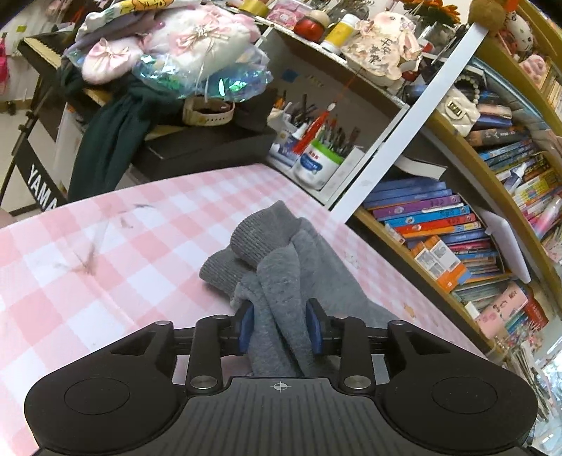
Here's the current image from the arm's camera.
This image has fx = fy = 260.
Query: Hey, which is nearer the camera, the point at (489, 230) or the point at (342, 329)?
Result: The point at (342, 329)
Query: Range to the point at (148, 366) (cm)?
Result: 6.1 cm
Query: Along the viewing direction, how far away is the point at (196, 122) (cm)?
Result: 36.0 cm
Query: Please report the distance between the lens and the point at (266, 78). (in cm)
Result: 36.6 cm
